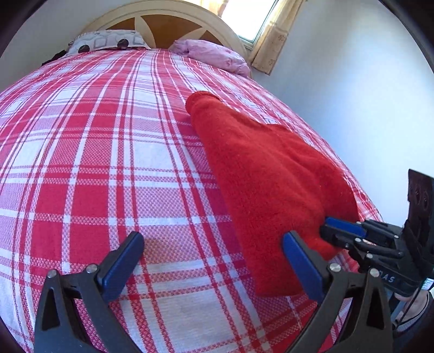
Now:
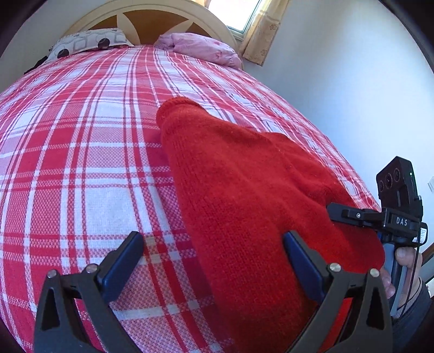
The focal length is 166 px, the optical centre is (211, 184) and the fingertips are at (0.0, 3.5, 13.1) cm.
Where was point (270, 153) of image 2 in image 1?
[271, 136]
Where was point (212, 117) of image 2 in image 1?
[228, 107]
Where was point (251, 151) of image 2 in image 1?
[257, 133]
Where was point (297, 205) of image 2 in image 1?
[292, 169]
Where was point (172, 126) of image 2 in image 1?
[200, 109]
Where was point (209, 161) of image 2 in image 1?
[229, 133]
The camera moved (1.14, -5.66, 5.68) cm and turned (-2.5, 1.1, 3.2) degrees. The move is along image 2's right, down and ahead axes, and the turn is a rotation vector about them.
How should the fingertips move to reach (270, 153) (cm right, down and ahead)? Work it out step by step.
Same point in image 1: (271, 136)
Lens distortion: too large to triangulate
Estimated depth ≈ 19.0 cm
Right of the camera ≈ 7.2 cm
Down from the camera ≈ -3.8 cm
From the fingertips = (right, down, depth) − fingertips = (7.2, -3.8, 19.0) − (0.0, 3.5, 13.1) = (7.2, -7.3, 5.9) cm
Between the fingers? no
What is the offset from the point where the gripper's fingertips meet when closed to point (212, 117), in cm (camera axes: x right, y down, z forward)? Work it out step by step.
Same point in image 1: (228, 107)
Lens distortion: too large to triangulate
Estimated depth ≈ 17.2 cm
Right of the camera ≈ 0.1 cm
Down from the camera ≈ -7.4 cm
From the fingertips = (right, down, depth) − fingertips = (0.1, -7.4, 17.2) − (0.0, 3.5, 13.1) = (0.1, -10.9, 4.1) cm
Between the fingers? no
